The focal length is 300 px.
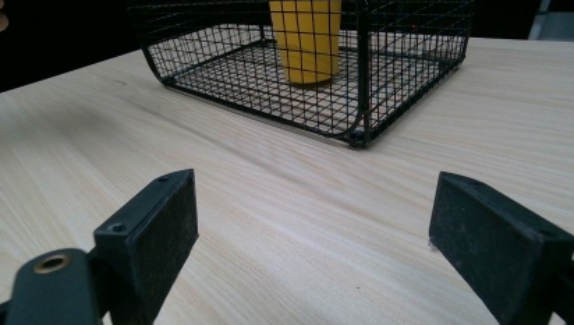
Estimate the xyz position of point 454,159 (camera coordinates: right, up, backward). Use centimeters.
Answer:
(11.5, 0.2, -20.7)

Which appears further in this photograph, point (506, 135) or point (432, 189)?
point (506, 135)

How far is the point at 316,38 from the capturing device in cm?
30.9

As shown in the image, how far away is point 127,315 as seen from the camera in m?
0.063

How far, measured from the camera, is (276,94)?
0.306 meters

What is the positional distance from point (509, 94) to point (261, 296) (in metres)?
0.278

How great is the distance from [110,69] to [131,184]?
399mm

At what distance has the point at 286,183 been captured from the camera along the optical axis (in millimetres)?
210

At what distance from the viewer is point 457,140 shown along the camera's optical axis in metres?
0.225

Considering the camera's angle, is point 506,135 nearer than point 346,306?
No

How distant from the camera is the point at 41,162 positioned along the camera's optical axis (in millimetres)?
281

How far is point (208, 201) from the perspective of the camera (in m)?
0.205

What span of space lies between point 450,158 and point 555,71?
0.193 m

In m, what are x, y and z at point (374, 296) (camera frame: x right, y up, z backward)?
(0.039, -0.060, -0.137)

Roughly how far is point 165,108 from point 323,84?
0.184 metres

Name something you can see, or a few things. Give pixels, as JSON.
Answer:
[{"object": "black wire basket", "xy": [351, 101]}, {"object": "yellow cup", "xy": [305, 38]}]

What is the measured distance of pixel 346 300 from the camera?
137mm
